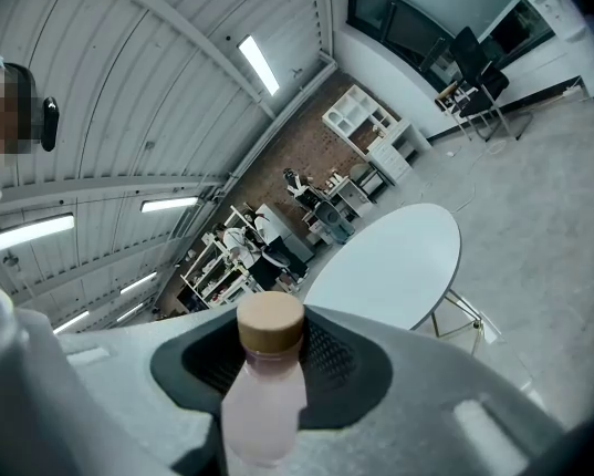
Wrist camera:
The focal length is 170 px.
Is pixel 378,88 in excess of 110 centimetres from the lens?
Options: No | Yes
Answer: Yes
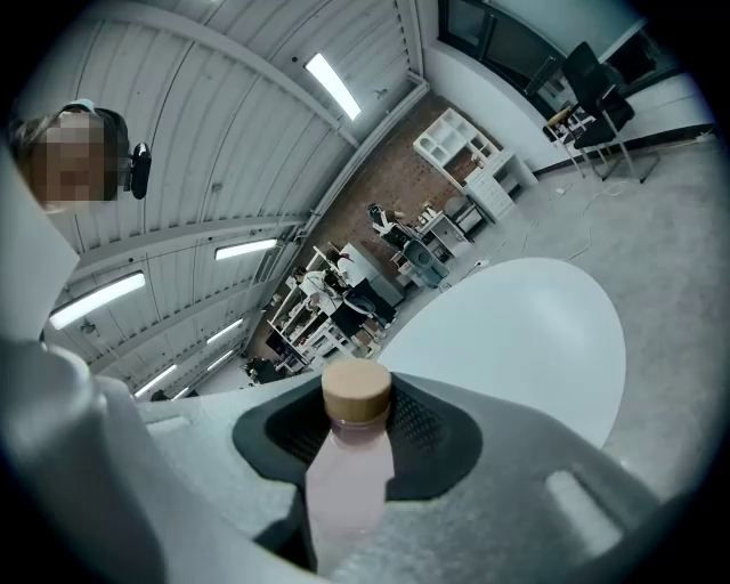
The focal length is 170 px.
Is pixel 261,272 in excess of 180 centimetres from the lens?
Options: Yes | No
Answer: Yes
